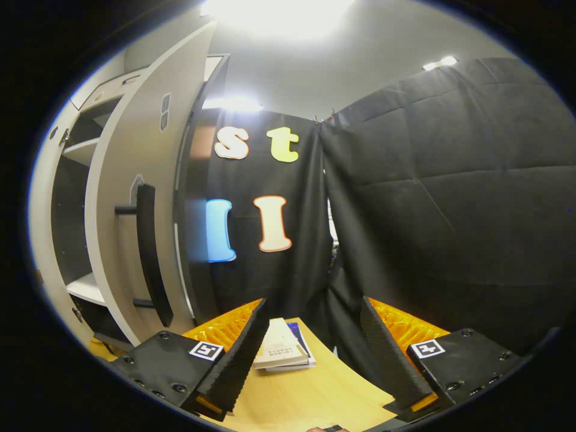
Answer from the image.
[request] Estimate the distance between the camera and the spot at pixel 170,191. Report lengths in metres. Digits only.
[reply] 0.298
[request] depth from camera for the spot at pixel 363,347
Report lengths in metres. Digits only.
[reply] 0.688
[request] Depth reading at the spot at pixel 422,248? Report lengths in metres. Digits only.
[reply] 0.507
